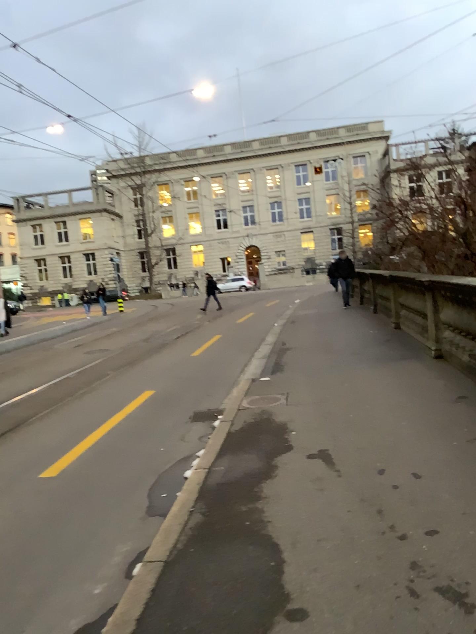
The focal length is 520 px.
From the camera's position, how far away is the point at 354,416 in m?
4.87

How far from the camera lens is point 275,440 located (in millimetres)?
4508

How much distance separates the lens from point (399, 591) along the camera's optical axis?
230 cm

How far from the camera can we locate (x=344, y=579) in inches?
95.8

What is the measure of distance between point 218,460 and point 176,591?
5.74ft

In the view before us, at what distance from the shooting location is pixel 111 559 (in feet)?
10.1

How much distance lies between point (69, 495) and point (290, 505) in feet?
6.12

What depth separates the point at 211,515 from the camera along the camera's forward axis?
330 centimetres

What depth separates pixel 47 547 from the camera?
333 centimetres

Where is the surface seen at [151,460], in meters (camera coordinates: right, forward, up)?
(-0.75, 4.59, -1.32)

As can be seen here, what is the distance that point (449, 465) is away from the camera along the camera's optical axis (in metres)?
3.53

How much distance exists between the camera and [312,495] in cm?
335

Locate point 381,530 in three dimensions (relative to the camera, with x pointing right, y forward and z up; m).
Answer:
(0.78, 2.81, -1.18)

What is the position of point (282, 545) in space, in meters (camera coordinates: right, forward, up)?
(0.25, 2.82, -1.26)
